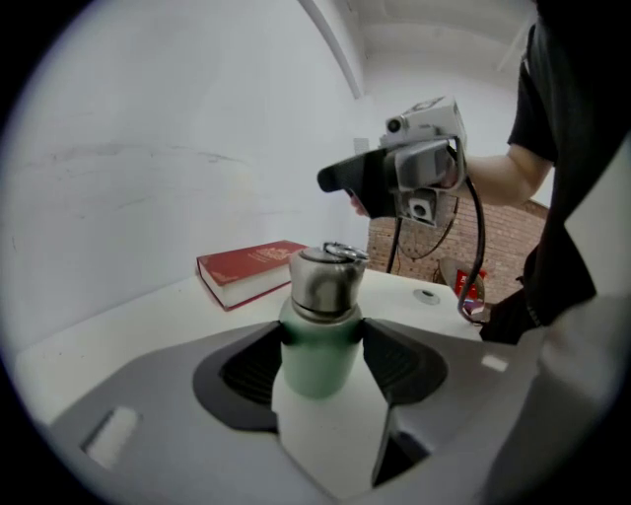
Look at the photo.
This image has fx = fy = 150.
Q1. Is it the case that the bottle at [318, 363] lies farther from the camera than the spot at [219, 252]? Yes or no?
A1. No

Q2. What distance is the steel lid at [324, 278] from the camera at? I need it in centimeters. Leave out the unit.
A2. 7.6

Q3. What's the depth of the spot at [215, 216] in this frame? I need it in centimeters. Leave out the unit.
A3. 33.0

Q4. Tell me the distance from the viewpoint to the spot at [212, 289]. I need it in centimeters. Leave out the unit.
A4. 24.0

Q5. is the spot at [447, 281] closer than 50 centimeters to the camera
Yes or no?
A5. No

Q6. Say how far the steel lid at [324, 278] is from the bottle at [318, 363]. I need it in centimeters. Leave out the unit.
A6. 5.9

